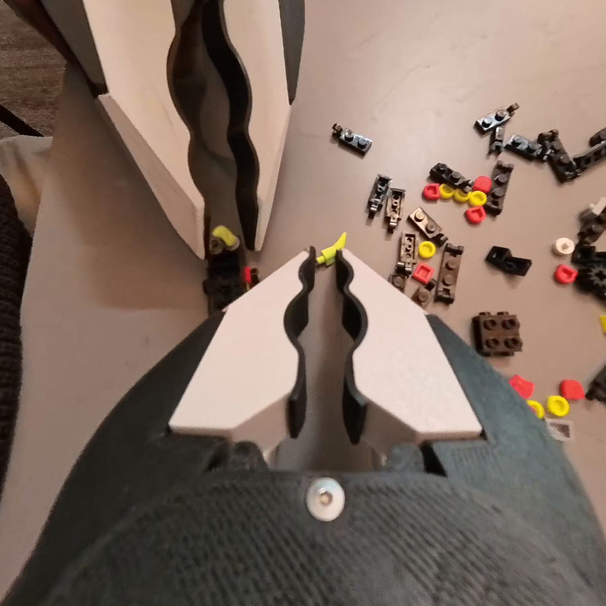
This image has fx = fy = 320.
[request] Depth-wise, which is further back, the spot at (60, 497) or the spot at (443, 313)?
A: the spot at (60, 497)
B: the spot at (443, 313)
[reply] B
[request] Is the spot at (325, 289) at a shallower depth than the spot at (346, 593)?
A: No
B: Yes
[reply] A
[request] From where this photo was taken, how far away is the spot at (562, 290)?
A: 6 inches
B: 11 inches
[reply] A
